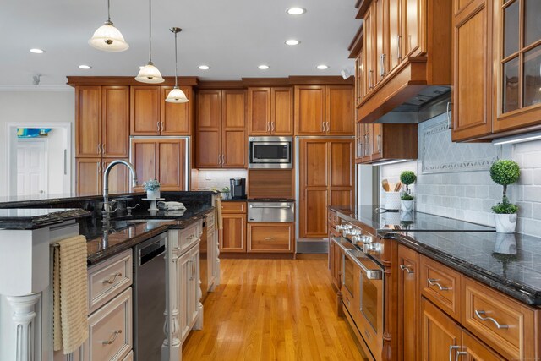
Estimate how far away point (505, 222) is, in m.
1.84
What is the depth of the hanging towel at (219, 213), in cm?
418.8
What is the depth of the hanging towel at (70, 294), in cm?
107.1
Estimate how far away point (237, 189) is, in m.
5.96
